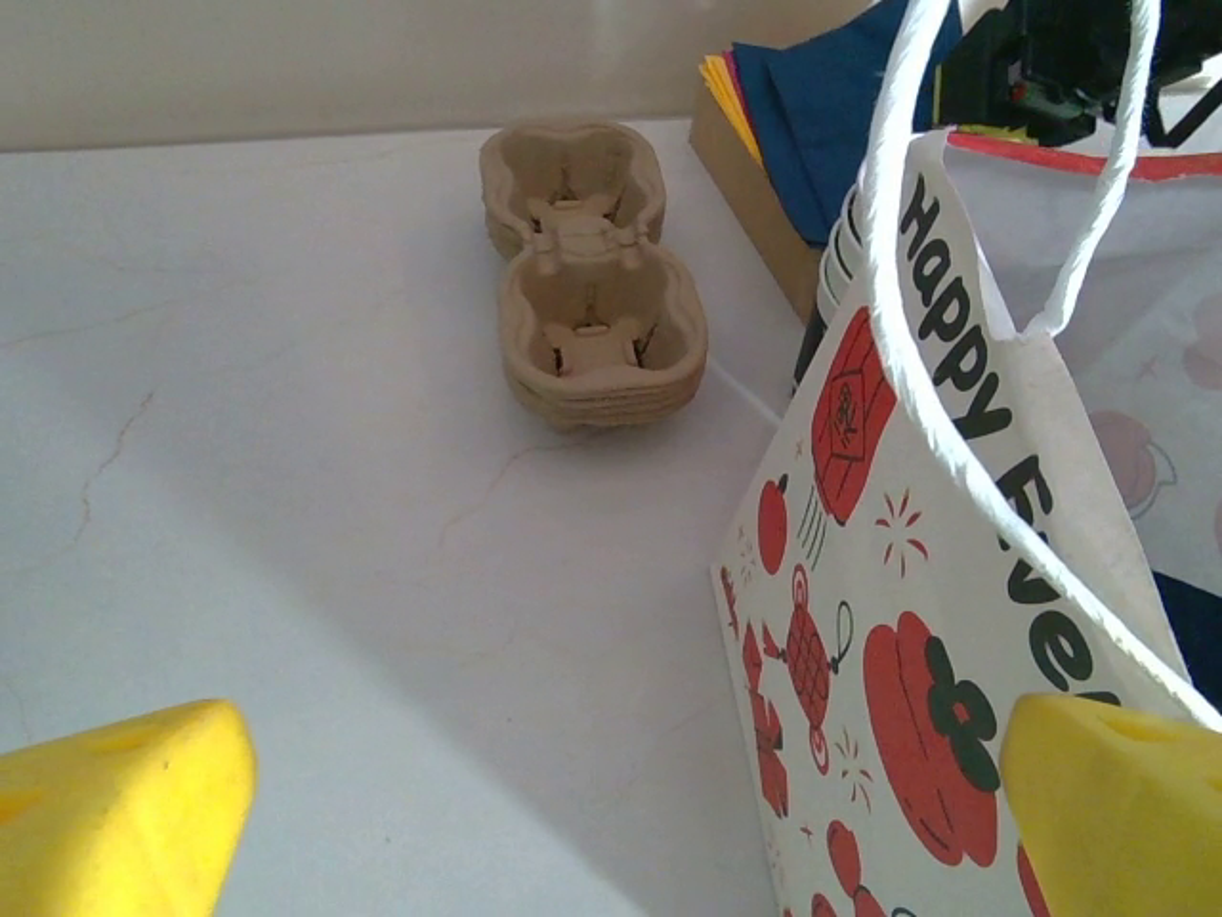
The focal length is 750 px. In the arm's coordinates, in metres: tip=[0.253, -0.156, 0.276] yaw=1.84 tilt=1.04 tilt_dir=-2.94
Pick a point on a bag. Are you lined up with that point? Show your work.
Bag: at (898, 600)
Going straight down, the gripper lands at: (556, 889)
Gap right in the picture: about 0.074 m
Gap up in the picture: about 0.048 m
Picture right, in the arm's axes = (cos(yaw), sin(yaw)) = (cos(1.84), sin(1.84)) = (-0.266, 0.964)
Picture up, in the arm's axes = (-sin(yaw), cos(yaw)) = (-0.964, -0.266)
Move = gap right * picture right + gap up * picture up = 0.074 * (-0.266, 0.964) + 0.048 * (-0.964, -0.266) = (-0.066, 0.059) m
Target = tip + move = (0.253, -0.156) + (-0.066, 0.059) = (0.187, -0.097) m
Length of the move = sqrt((-0.066)^2 + 0.059^2) = 0.089 m
Lined up (within 0.02 m)? 0.089 >= 0.02, so no
